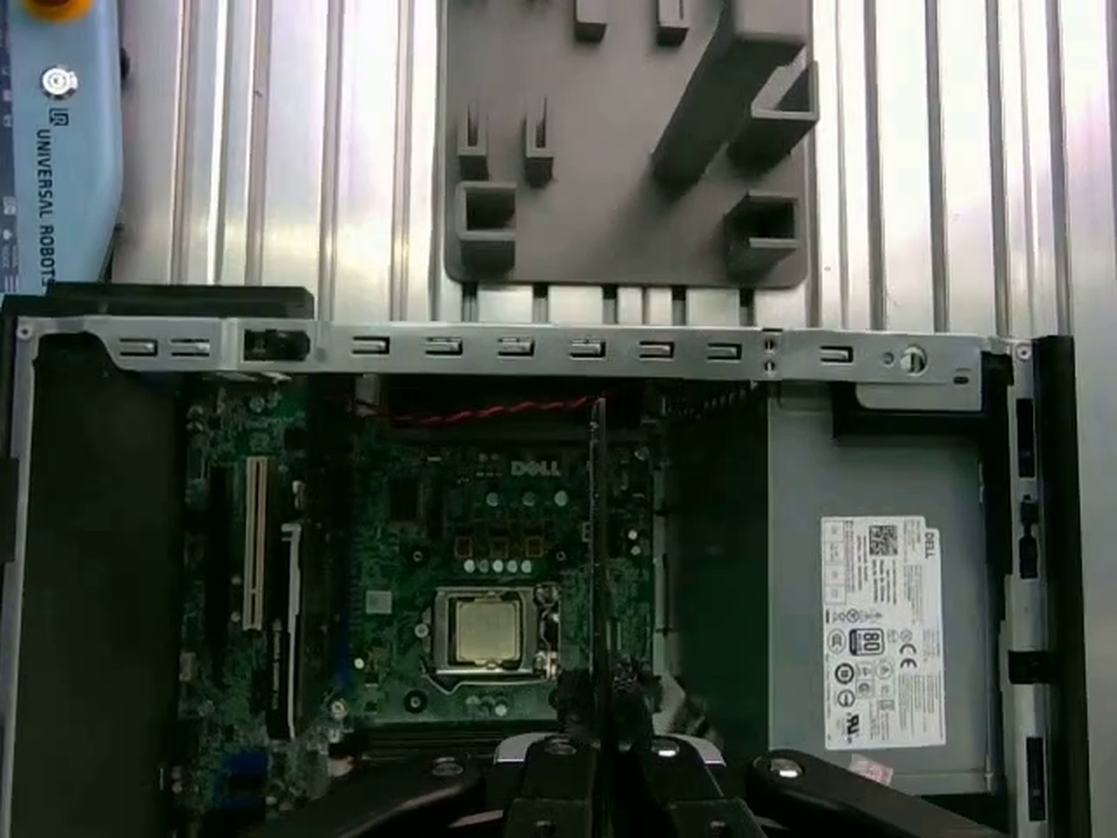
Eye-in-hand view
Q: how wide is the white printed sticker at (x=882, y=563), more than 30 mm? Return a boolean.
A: true
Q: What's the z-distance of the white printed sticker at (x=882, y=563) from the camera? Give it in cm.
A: 23
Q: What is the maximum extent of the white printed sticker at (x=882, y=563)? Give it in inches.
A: 3
